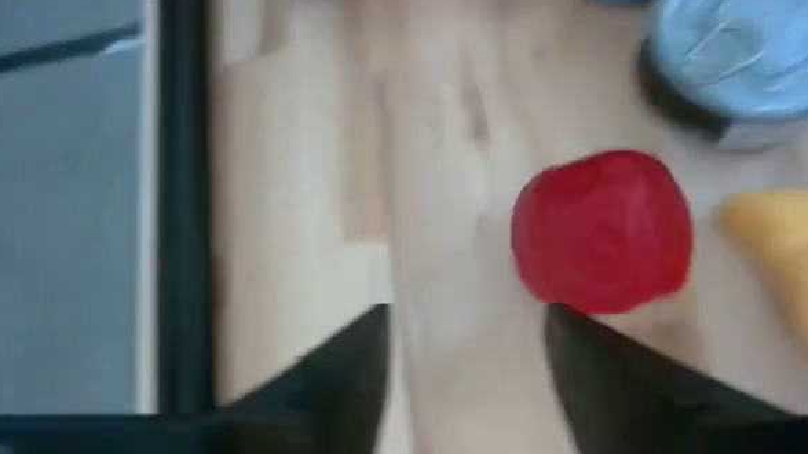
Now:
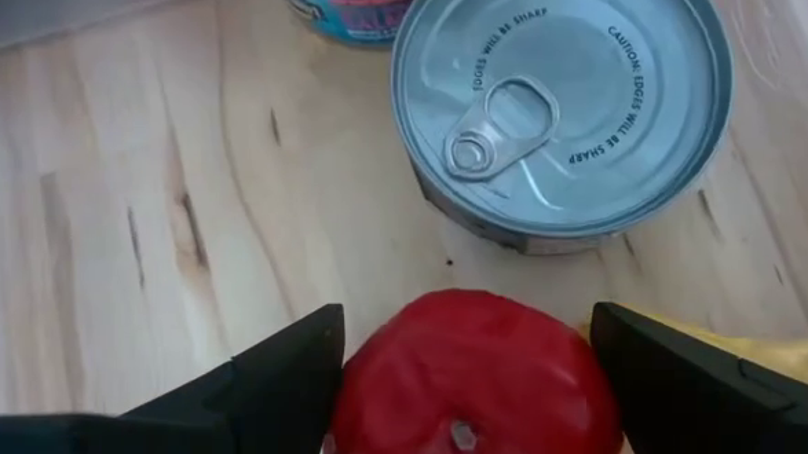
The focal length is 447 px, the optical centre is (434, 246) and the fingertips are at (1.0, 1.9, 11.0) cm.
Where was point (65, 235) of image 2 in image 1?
[389, 115]
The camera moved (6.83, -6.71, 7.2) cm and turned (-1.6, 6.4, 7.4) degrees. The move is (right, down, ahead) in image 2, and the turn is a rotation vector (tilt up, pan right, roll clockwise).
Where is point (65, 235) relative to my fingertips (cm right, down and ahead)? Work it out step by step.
Match in image 1: (389, 115)
Lens distortion: small
With the camera's turn undone = (389, 115) rotated by (1.6, -6.4, -7.4) degrees = (319, 109)
Shift in x = 319 - 65 = 254 px
Pixels from centre = 319 - 434 = -115 px
Depth = (focal length × move right - pixels from centre × move ahead) / shift = (447 × 6.83 - (-115) × 7.2) / 254 = (3053.01 - (-828)) / 254 = 3881.01 / 254 = 15.3 cm
Right of the camera ≈ -12.8 cm
Down from the camera ≈ -0.4 cm
Offset = (right, down, depth) - fingertips = (-12.8, -0.4, 15.3) - (1.0, 1.9, 11.0) = (-13.8, -2.3, 4.3) cm
Between the fingers? no
